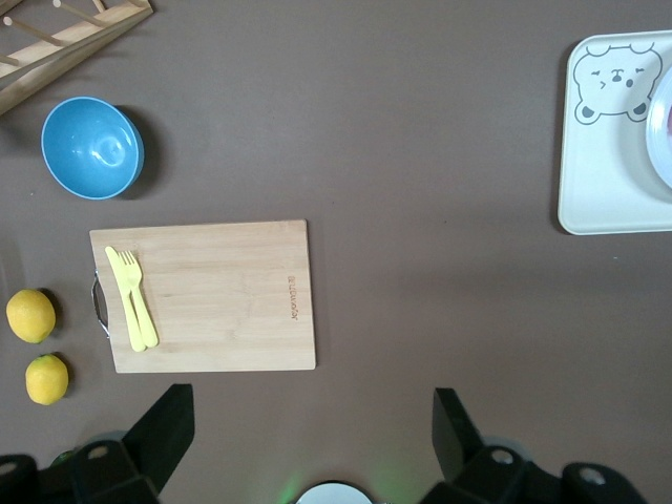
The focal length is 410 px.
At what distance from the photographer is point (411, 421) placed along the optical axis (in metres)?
0.673

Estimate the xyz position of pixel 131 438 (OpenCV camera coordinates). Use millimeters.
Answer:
(-59, 52, 115)

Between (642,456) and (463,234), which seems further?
(642,456)

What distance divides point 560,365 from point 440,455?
0.603m

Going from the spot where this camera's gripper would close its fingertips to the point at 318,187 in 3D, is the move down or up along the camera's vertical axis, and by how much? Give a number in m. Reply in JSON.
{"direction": "up", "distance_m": 0.163}

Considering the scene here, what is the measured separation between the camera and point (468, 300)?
0.624 m

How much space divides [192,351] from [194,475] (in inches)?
9.62

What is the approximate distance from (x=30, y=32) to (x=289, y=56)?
30.5cm

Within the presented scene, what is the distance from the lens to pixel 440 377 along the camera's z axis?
65.4 cm

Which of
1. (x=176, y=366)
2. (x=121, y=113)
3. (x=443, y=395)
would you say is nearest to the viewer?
(x=443, y=395)

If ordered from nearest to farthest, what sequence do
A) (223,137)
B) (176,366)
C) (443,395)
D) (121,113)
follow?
(443,395), (121,113), (223,137), (176,366)

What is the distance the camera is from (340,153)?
58.4cm

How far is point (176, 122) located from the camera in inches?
22.97

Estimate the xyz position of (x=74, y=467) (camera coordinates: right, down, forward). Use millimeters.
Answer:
(-65, 52, 99)

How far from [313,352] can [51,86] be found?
1.792 ft

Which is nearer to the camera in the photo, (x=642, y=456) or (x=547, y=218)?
(x=547, y=218)

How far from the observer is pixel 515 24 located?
1.769 ft

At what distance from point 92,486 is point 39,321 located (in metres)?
0.666

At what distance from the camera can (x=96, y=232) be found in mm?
614

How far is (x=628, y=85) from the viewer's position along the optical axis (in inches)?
21.59

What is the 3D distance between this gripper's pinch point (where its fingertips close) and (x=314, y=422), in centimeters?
56.0

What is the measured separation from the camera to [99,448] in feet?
0.343

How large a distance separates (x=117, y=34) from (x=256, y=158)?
0.815 feet

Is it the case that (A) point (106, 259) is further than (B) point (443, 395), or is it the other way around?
(A) point (106, 259)

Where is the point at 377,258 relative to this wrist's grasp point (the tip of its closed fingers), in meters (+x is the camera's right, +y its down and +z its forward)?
(0.068, -0.059, 0.451)

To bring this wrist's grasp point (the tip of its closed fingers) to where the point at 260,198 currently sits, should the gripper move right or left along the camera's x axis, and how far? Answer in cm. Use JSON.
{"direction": "left", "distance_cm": 10.5}

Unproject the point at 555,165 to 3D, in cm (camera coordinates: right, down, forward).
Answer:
(30.9, -13.0, 57.6)
